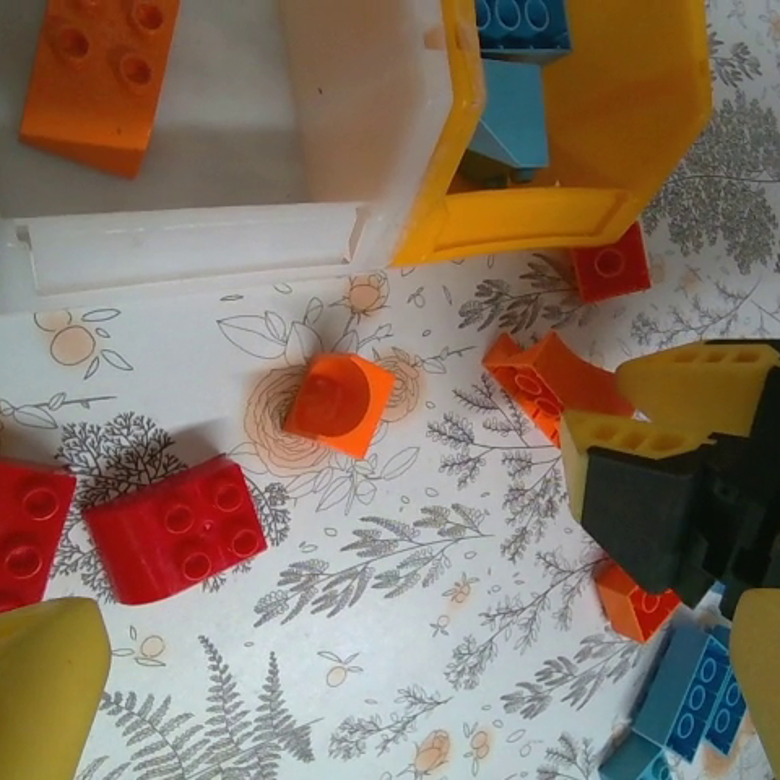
Which side of the blue lego at x=511, y=130 are the jaws on in the picture, left or right? left
gripper needs to line up with the yellow bin at x=631, y=96 — move left or right? right
which way does the yellow bin at x=631, y=96 need to move to get to the white bin at x=301, y=117? left or right? left
would the gripper's fingertips end up short of the yellow bin at x=631, y=96 after going 0.3 m forward? (yes/no) no
